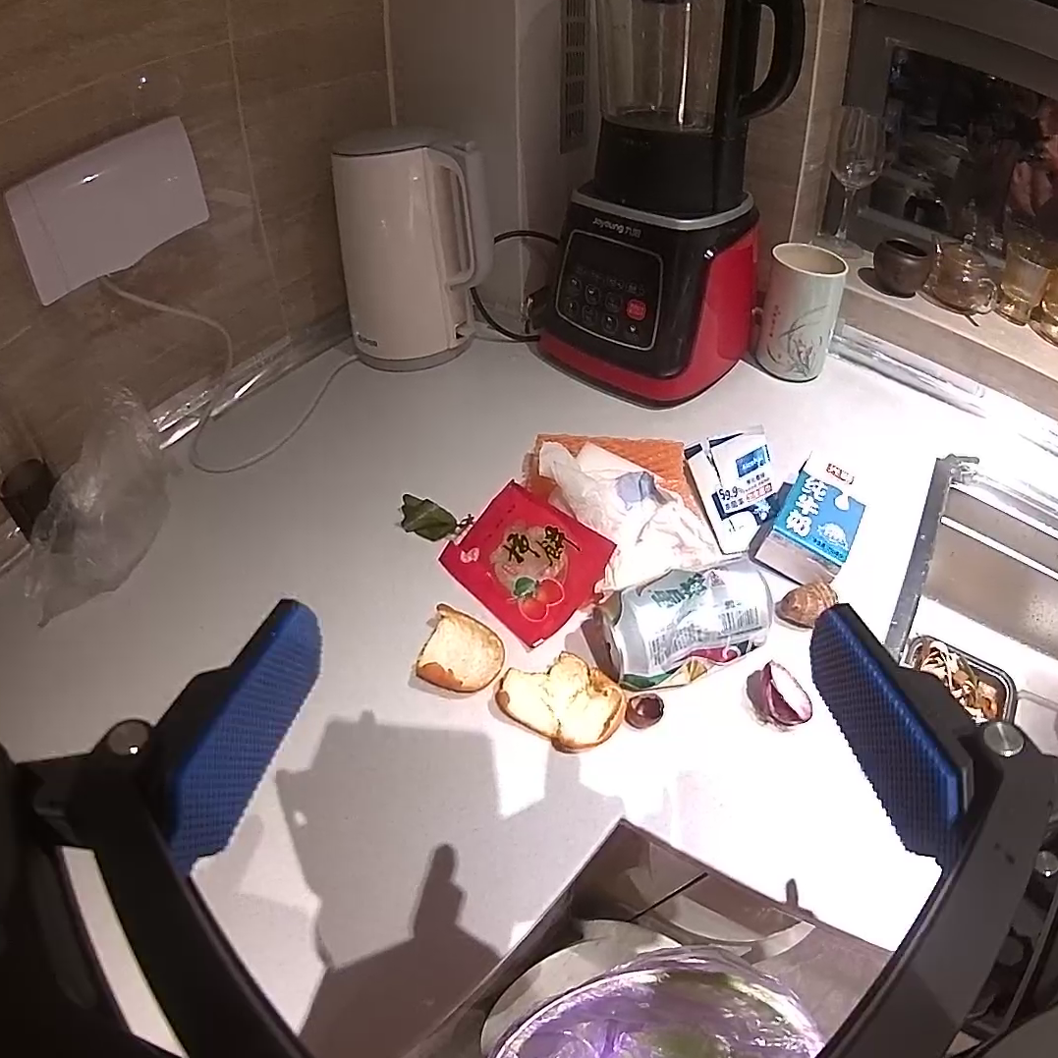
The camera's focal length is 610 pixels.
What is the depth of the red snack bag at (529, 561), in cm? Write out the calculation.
Physical size ≈ 9.1 cm
Endpoints: (486, 607), (572, 517)
Size in the image = √((572 − 486)² + (607 − 517)²) = 124 px
Distance = focal length × physical size / size in the image = 610 × 9.1 / 124 = 44.8 cm
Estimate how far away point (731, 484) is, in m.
0.51
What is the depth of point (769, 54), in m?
0.46
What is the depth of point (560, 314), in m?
0.63
